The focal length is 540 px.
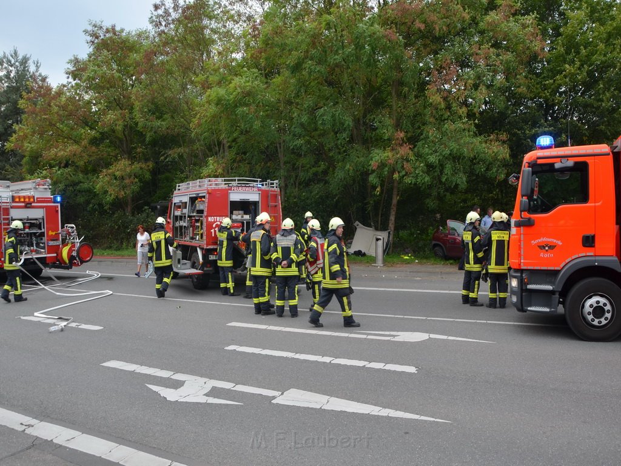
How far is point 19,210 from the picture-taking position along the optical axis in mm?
15258

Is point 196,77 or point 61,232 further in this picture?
point 196,77

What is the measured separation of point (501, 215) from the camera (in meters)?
9.56

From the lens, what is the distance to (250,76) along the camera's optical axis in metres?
17.6

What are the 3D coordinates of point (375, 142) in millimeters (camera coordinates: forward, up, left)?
(18500, 3077, -2228)

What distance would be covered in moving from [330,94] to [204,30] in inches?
318

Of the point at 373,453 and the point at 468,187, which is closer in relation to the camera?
the point at 373,453

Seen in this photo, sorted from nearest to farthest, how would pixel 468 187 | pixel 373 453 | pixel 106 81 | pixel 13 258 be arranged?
pixel 373 453 → pixel 13 258 → pixel 468 187 → pixel 106 81

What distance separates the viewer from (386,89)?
18.2 metres

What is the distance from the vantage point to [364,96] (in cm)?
1825

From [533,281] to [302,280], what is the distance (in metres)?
4.99

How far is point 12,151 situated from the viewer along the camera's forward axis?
130ft

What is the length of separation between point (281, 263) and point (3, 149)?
126ft

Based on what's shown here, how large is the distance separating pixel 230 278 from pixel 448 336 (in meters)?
5.89

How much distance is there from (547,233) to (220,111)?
1295 centimetres

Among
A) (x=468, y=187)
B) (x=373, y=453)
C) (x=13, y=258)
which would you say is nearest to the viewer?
(x=373, y=453)

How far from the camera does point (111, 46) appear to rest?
25.8 m

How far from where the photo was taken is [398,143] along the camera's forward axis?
16328 millimetres

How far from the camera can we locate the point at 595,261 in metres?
6.94

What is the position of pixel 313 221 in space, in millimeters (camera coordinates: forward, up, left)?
(9945, 206, -50)

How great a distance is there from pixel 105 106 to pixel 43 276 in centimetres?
1162

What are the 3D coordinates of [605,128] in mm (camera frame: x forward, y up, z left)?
(17906, 3440, -9758)

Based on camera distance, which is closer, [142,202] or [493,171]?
[493,171]
